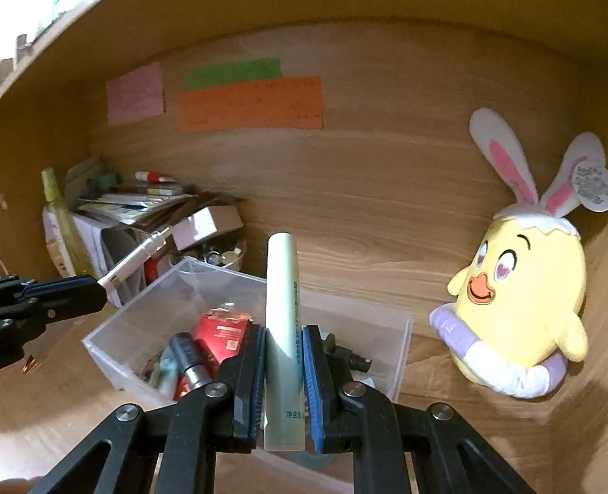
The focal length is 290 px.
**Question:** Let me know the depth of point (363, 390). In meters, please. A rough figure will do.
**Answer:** 0.08 m

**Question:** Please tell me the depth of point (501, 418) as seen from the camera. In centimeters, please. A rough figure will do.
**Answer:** 20 cm

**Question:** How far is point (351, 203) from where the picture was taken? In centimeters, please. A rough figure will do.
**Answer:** 35 cm

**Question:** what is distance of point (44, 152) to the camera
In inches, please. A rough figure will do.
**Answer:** 13 in

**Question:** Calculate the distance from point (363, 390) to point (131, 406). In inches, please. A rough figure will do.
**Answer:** 3 in

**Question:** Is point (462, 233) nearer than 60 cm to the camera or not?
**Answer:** yes

